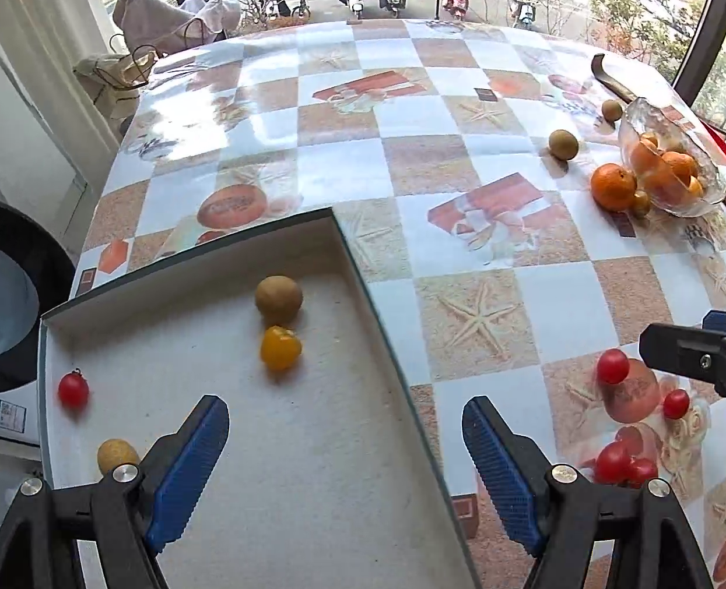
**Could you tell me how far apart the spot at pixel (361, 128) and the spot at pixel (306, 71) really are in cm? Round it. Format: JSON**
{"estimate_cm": 12}

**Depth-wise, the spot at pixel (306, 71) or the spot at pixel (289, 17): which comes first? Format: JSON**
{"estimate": "spot at pixel (306, 71)"}

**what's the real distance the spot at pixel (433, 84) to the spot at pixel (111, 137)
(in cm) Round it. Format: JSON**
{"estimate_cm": 93}

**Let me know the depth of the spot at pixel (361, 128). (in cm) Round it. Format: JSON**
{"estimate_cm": 27}

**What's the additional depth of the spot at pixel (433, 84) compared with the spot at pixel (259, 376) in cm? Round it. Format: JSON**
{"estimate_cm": 12}

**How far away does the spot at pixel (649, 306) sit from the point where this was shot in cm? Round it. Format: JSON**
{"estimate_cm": 20}

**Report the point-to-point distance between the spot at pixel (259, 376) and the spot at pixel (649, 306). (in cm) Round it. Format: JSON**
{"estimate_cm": 27}

